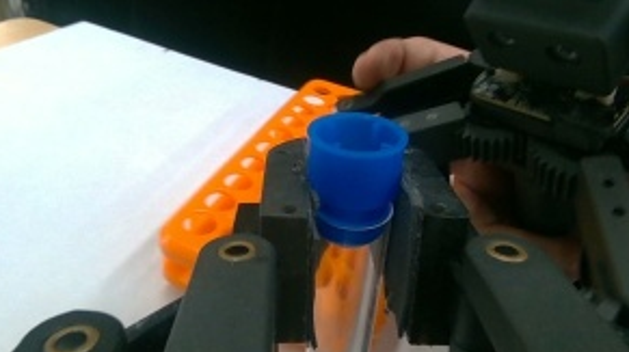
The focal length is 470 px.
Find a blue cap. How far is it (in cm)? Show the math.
Location: (368, 134)
Edges: (357, 113), (357, 245)
Apparent size = 245 - 113 = 132 px
Physical size ≈ 2.7 cm
Distance from the camera = focal length × physical size / apparent size = 470 × 2.7 / 132 = 9.6 cm
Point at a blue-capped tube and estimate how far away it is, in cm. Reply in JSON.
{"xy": [353, 253], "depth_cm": 9.1}
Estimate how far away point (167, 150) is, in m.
0.39
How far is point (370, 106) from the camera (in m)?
0.19
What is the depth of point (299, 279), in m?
0.08
